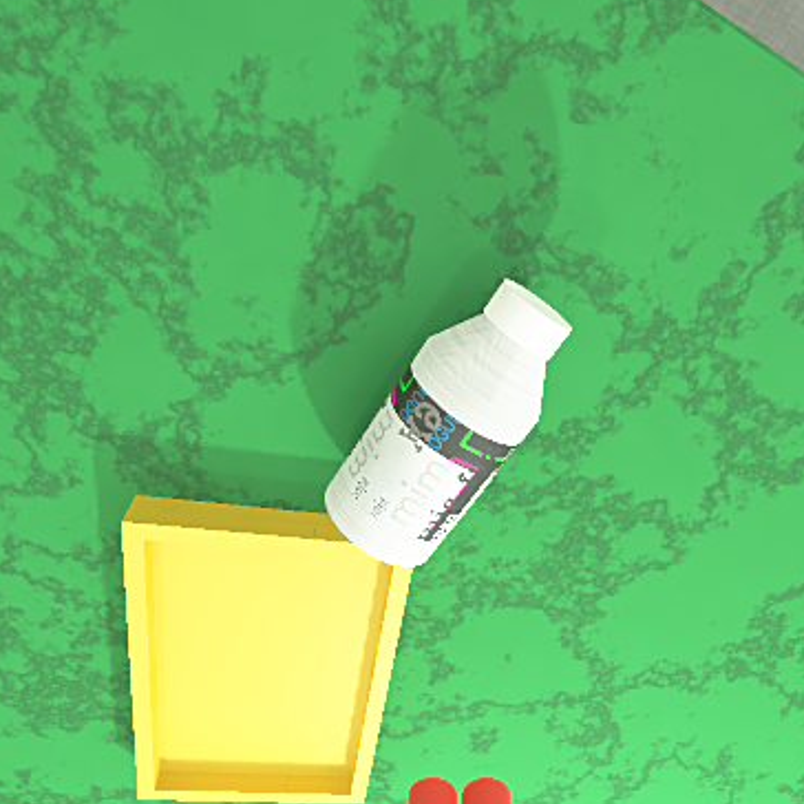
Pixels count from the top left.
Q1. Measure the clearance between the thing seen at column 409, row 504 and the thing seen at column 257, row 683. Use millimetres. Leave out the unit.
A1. 9

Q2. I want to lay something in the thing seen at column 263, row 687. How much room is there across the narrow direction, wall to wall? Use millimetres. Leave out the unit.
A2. 107

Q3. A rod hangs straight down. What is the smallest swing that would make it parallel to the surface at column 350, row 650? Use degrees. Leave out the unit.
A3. 90

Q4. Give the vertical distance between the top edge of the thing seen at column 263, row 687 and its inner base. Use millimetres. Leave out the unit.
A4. 12

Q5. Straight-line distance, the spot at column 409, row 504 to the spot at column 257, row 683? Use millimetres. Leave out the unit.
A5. 165

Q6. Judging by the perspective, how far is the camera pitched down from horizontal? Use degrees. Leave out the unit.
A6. 64

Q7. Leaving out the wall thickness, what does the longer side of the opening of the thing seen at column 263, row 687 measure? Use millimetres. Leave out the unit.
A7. 172

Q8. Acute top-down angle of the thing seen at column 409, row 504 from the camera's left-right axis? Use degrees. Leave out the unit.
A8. 58

